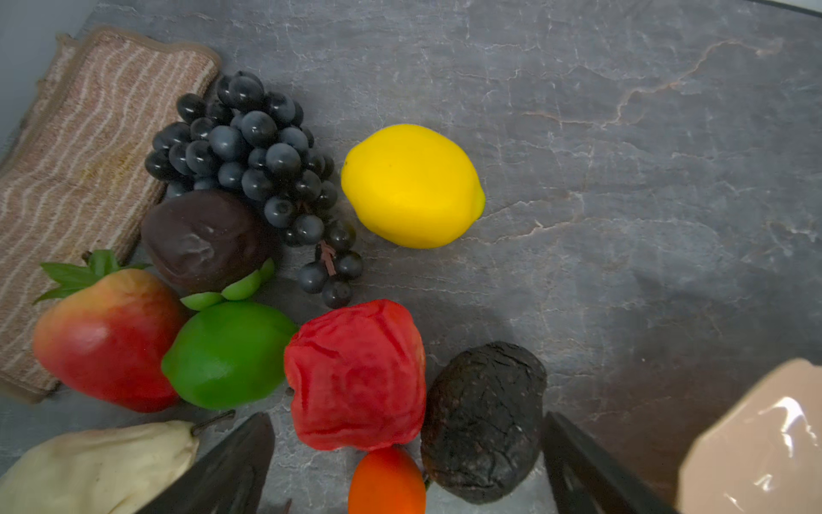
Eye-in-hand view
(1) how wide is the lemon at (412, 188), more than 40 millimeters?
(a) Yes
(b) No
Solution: a
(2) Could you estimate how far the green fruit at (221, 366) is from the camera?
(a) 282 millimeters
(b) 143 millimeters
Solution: b
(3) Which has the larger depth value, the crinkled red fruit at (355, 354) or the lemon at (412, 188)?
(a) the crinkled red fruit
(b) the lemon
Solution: b
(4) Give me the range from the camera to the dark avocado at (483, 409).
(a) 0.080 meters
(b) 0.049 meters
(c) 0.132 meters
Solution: c
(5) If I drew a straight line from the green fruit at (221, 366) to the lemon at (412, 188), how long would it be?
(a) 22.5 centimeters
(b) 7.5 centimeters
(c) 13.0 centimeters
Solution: c
